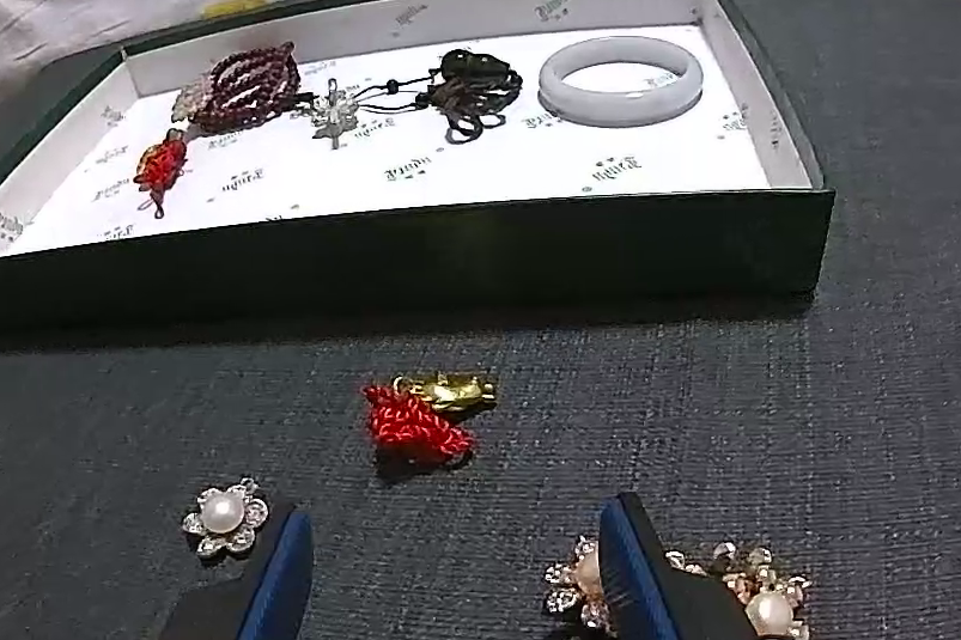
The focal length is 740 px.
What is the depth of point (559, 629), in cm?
13.8
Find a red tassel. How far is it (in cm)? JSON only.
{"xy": [402, 424], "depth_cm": 17.2}
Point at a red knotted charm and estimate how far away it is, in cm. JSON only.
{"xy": [163, 159], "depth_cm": 29.9}
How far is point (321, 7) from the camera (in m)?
0.353
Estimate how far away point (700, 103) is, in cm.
27.3
